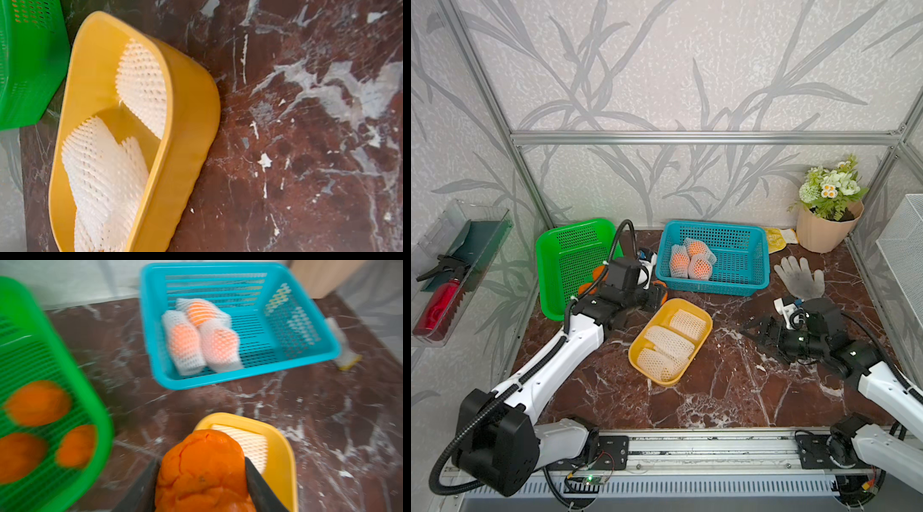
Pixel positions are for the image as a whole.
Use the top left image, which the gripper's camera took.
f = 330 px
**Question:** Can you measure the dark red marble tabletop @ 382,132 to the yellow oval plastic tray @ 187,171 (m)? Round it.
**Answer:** 0.12 m

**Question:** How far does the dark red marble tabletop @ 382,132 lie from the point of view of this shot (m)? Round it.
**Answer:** 0.20 m

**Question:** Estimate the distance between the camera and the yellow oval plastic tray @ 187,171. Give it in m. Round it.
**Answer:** 0.26 m

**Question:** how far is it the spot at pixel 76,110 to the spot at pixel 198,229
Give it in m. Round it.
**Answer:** 0.18 m

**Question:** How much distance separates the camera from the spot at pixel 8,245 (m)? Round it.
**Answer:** 0.66 m

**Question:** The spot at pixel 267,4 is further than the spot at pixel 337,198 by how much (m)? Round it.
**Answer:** 0.04 m

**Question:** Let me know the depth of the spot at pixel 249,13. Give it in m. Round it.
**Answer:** 0.26 m

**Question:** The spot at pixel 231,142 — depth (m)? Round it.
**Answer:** 0.26 m

